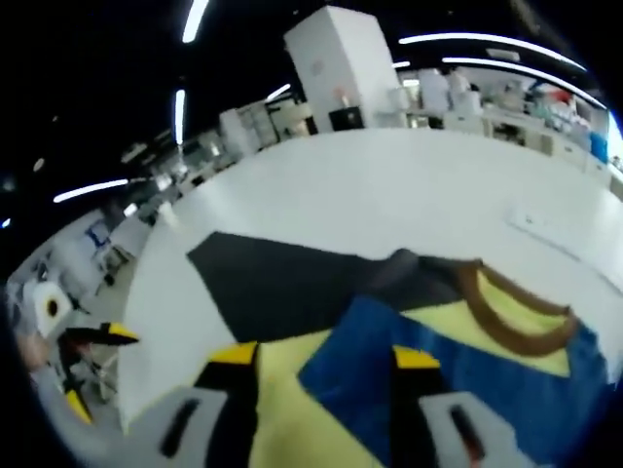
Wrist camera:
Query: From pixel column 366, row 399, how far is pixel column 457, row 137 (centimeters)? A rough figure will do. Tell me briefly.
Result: The 3D distance between pixel column 366, row 399 and pixel column 457, row 137 comes to 80 centimeters.
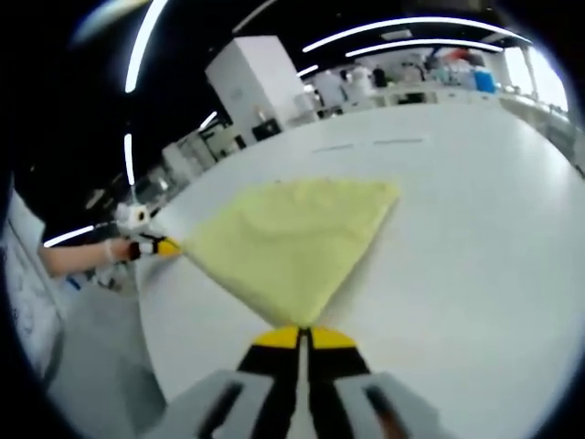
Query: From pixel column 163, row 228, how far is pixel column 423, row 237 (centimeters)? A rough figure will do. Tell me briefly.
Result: The 3D distance between pixel column 163, row 228 and pixel column 423, row 237 comes to 92 centimeters.
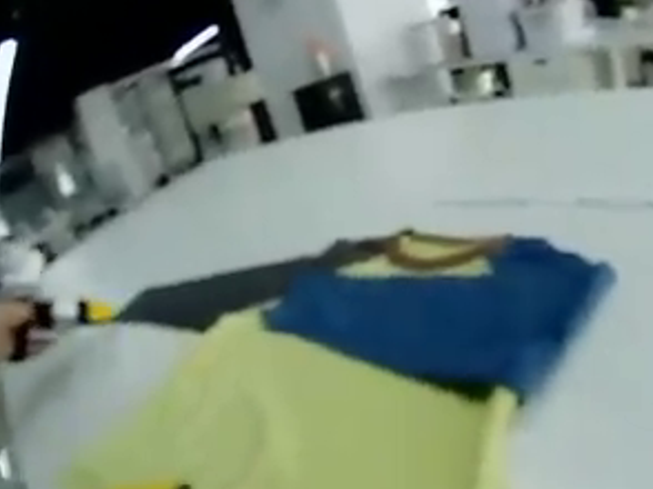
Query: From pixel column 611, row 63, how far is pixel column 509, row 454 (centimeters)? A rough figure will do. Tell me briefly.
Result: The 3D distance between pixel column 611, row 63 and pixel column 509, row 454 comes to 310 centimeters.
